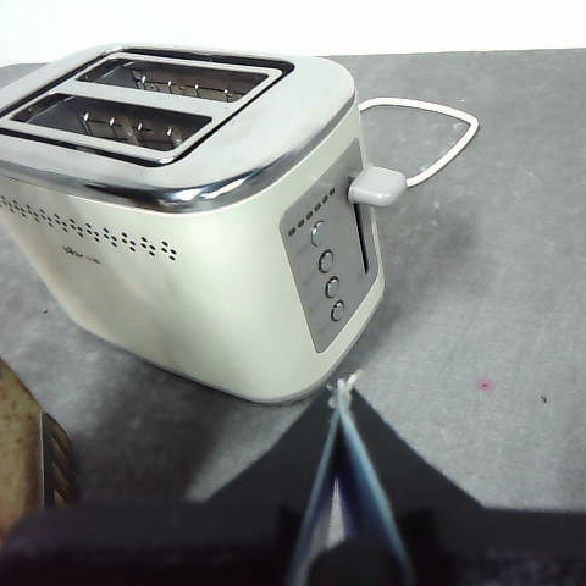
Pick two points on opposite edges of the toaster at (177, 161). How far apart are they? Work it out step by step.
Actual span ≈ 21.3 cm
Endpoints: (164, 368), (185, 48)
Span in the image = √((185 - 164)² + (368 - 48)²) = 321 px
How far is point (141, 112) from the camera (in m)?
0.317
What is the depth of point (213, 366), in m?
0.341
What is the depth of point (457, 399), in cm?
35.5
